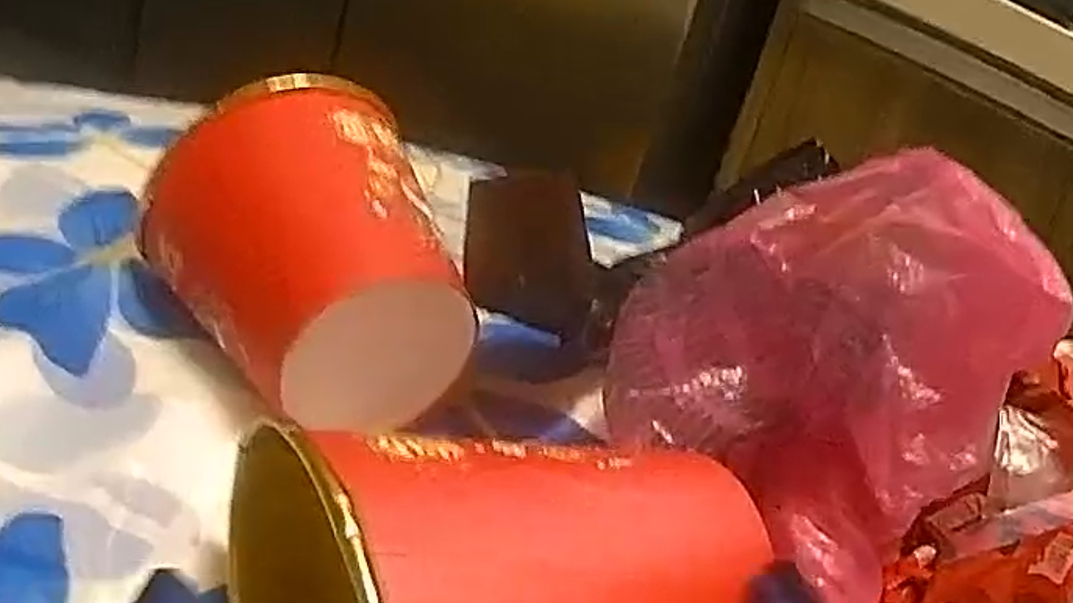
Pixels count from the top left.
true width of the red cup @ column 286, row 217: 64 mm
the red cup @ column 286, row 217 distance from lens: 224 mm
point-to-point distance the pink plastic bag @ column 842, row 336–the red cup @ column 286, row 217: 128 mm
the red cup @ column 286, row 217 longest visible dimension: 97 mm
